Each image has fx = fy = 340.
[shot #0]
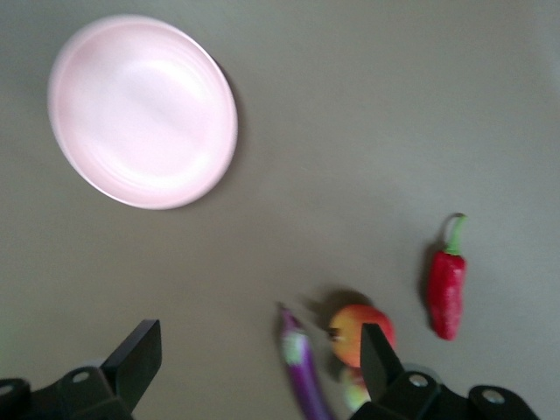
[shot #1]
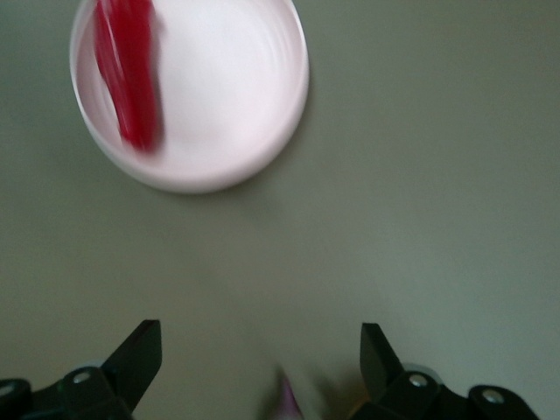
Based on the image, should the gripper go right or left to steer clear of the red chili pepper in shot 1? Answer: right
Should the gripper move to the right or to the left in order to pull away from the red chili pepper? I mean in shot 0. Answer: left
